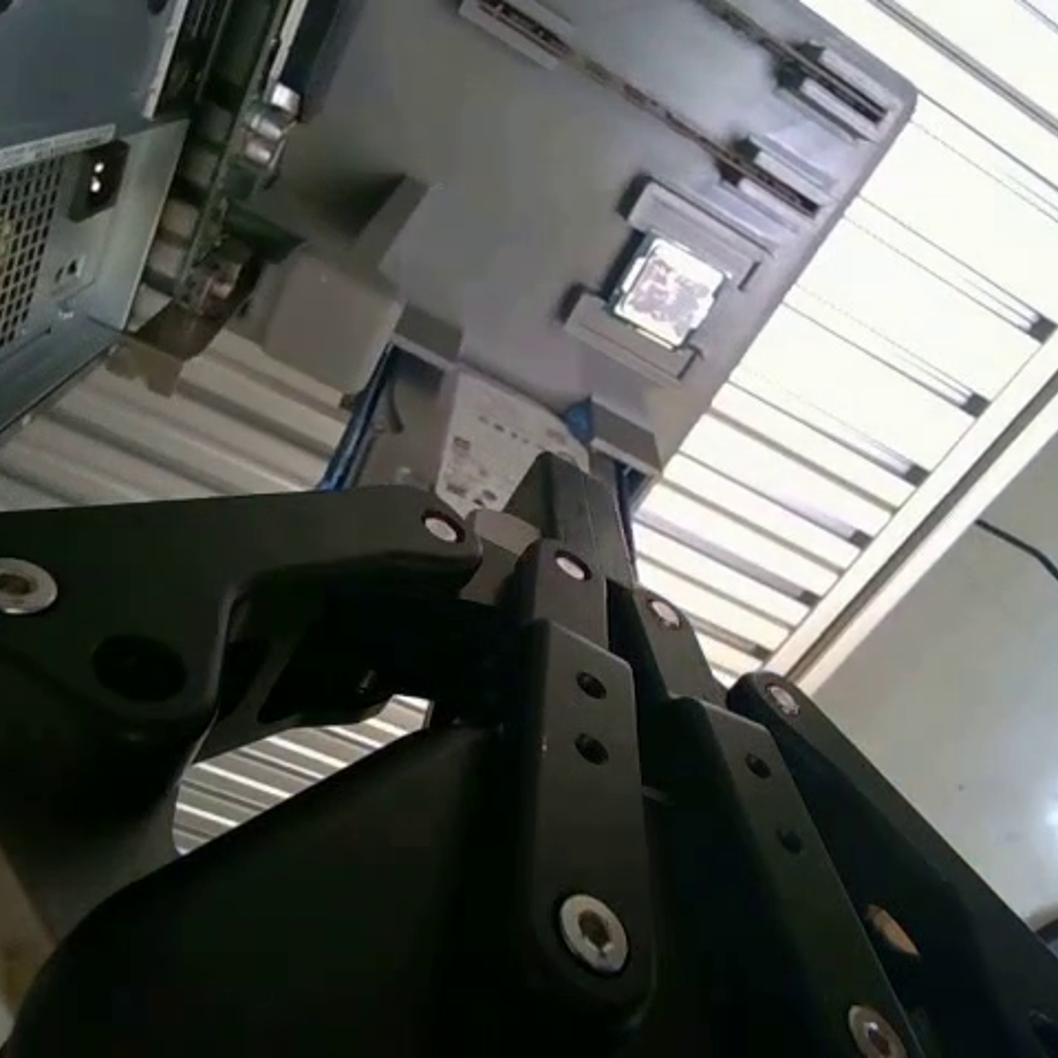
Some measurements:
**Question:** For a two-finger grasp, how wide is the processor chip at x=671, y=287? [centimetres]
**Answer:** About 3.6 cm.

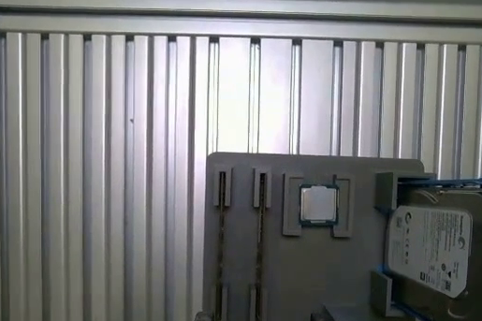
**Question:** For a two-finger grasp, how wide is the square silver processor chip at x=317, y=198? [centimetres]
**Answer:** About 3.3 cm.

